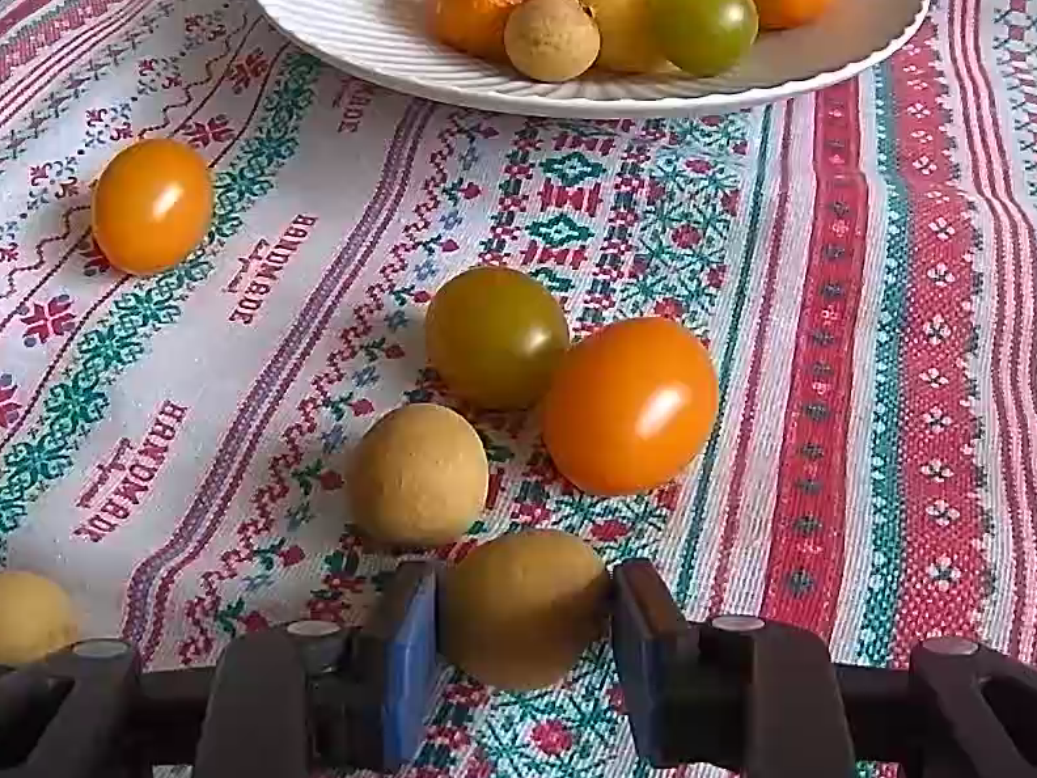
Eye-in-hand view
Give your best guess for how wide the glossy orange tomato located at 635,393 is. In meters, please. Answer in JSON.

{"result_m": 0.034}

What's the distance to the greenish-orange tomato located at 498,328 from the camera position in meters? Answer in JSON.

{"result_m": 0.198}

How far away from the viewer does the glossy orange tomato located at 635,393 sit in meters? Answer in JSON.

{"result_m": 0.179}

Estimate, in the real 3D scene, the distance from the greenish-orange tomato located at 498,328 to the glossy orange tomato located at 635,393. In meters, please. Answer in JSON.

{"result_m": 0.034}

